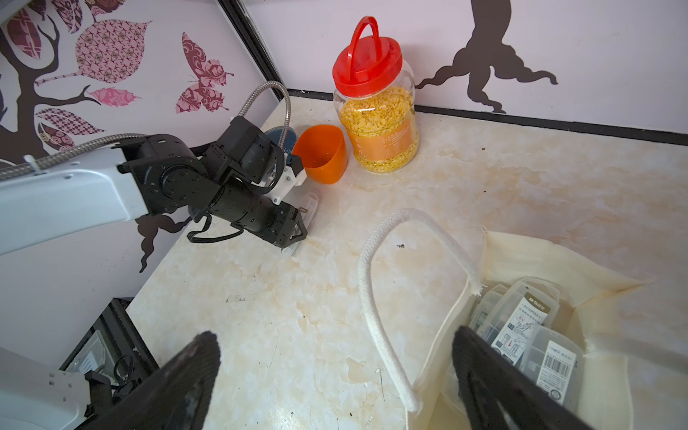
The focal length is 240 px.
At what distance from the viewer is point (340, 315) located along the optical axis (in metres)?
0.41

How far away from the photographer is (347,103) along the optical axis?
0.40 metres

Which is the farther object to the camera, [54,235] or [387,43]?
[387,43]

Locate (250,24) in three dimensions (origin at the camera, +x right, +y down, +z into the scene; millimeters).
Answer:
(-243, -485, 687)

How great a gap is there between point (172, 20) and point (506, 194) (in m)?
0.79

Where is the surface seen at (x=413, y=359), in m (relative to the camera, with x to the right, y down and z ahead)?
(0.111, 0.202, 0.343)

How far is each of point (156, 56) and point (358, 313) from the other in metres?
0.68

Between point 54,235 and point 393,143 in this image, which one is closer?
point 54,235

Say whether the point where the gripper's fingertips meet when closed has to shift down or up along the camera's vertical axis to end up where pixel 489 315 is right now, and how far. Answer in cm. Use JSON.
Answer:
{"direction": "down", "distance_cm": 6.4}

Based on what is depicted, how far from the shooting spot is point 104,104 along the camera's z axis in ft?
1.68

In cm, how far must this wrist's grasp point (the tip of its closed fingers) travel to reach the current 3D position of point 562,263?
25.7

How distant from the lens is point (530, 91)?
17.54 inches

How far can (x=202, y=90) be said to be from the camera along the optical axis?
0.65m

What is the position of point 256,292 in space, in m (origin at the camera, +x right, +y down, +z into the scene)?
(-0.159, 0.160, 0.483)

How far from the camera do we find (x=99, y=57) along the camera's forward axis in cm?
48.8

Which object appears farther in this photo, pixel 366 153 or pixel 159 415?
pixel 366 153

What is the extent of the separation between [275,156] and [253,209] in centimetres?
8.1

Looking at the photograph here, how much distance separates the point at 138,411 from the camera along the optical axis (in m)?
0.06

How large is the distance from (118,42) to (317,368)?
0.71 metres

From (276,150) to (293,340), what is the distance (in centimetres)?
29.7

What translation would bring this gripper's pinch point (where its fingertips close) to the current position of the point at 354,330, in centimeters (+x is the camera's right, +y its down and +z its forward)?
(3.0, 13.4, 29.2)

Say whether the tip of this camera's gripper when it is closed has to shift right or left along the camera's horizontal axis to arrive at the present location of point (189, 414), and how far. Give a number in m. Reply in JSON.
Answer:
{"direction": "left", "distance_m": 0.049}

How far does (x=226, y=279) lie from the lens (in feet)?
1.73

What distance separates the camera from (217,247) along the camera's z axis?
22.95 inches

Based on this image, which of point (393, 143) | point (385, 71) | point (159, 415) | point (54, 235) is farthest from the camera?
point (393, 143)

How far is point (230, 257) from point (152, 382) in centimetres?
52.4

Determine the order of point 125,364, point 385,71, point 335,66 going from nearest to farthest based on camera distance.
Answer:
point 385,71 < point 335,66 < point 125,364
